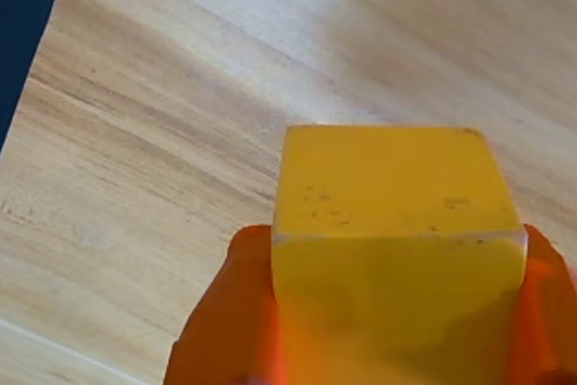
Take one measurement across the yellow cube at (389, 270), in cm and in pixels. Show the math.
Real span ≈ 4.1 cm
Edges: (273, 270), (522, 270)
Apparent span = 522 − 273 = 249 px
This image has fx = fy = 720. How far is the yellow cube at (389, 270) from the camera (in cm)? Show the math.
Depth = focal length × real span ÷ apparent span = 720 × 4.1 ÷ 249 = 11.9 cm
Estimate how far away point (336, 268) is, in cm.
11.6
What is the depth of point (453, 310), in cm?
12.1
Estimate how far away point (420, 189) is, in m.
0.124
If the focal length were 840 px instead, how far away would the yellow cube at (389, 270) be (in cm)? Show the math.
Depth = focal length × real span ÷ apparent span = 840 × 4.1 ÷ 249 = 13.8 cm
